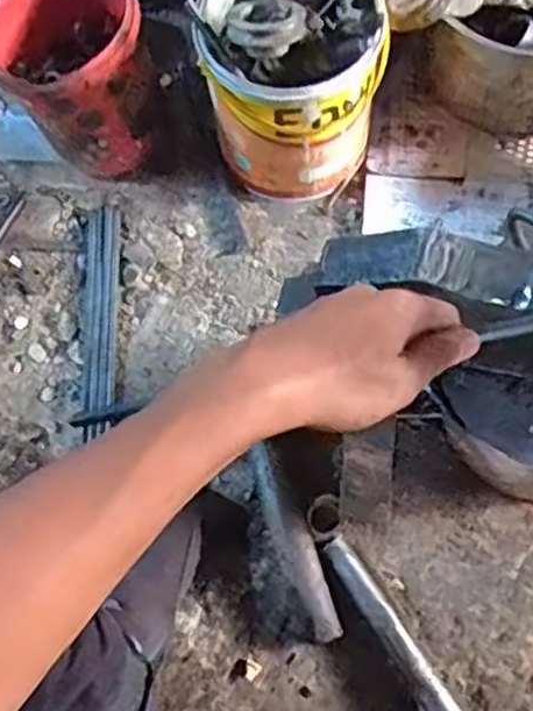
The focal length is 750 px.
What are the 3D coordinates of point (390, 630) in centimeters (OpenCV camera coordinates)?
(11.0, 24.4, 66.7)

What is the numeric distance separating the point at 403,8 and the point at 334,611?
585 mm

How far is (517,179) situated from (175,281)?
400 millimetres

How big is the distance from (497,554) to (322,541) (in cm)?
16.6

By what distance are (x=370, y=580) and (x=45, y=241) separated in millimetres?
512

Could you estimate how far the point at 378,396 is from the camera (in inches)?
14.12

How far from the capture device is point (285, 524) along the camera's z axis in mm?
696

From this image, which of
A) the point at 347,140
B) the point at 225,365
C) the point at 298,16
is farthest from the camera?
the point at 347,140

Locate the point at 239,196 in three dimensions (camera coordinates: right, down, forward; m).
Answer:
(-0.031, -0.182, 0.862)

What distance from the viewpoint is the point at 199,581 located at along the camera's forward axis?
715 mm

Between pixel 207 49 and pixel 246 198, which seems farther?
pixel 246 198

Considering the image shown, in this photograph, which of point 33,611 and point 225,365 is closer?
point 33,611

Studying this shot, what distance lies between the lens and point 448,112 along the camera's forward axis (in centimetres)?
88.0

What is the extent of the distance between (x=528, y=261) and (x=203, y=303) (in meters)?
0.446

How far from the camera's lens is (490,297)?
44.1 cm

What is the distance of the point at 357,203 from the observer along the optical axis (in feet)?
2.808

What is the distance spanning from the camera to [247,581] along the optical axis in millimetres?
712

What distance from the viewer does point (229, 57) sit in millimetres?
733

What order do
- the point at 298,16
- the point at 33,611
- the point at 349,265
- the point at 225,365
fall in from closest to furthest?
the point at 33,611 → the point at 225,365 → the point at 349,265 → the point at 298,16

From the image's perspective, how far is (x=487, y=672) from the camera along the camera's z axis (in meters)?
0.673

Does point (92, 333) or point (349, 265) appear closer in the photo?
point (349, 265)

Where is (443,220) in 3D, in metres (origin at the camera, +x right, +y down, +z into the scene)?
(0.197, -0.150, 0.842)

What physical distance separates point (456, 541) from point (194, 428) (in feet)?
1.556
